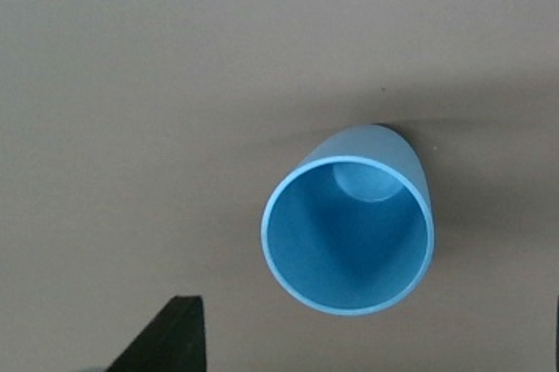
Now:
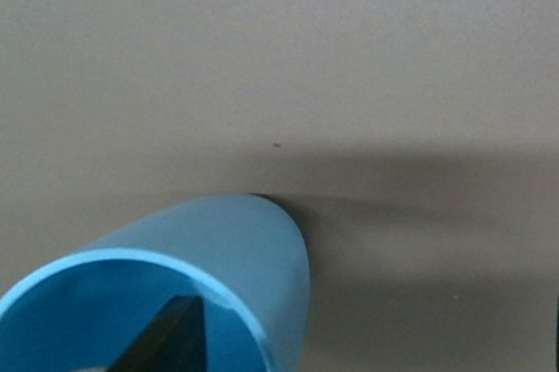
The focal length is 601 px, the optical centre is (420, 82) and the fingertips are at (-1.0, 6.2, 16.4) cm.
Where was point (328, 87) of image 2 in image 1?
[412, 44]
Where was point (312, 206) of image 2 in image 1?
[413, 126]
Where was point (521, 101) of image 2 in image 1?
[546, 38]
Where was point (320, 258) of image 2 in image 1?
[427, 161]
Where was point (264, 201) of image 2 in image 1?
[383, 128]
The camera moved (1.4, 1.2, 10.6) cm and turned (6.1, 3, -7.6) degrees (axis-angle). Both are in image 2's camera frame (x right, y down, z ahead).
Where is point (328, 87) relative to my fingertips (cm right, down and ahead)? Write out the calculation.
Same point in image 1: (412, 44)
Lens distortion: small
Corrected for the turn = (412, 44) rotated by (-6.1, -3, 7.6) degrees = (381, 105)
Parallax in x = 381 − 328 = 53 px
Pixels from centre = 381 − 420 = -39 px
Depth = (focal length × move right − pixels from centre × move ahead) / parallax = (601 × 1.4 − (-39) × 10.6) / 53 = (841.4 − (-413.4)) / 53 = 1254.8 / 53 = 23.7 cm
Right of the camera = (x − centre x) × depth / focal length = (328 − 420) × 23.7 / 601 = -3.6 cm
Down from the camera = (y − centre y) × depth / focal length = (87 − 82) × 23.7 / 601 = 0.2 cm
Offset = (right, down, depth) − fingertips = (-3.6, 0.2, 23.7) − (-1.0, 6.2, 16.4) = (-2.6, -6.0, 7.3) cm
Between the fingers? no
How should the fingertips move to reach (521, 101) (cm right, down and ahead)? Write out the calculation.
Same point in image 1: (546, 38)
Lens distortion: small, but the point shifts too little to triangulate reliably
Depth by eye ≈ 24.0 cm
Right of the camera = (x − centre x) × depth / focal length = (521 − 420) × 24.0 / 601 = 4.0 cm
Down from the camera = (y − centre y) × depth / focal length = (101 − 82) × 24.0 / 601 = 0.8 cm
Offset = (right, down, depth) − fingertips = (4.0, 0.8, 24.0) − (-1.0, 6.2, 16.4) = (5.0, -5.4, 7.6) cm
Between the fingers? no
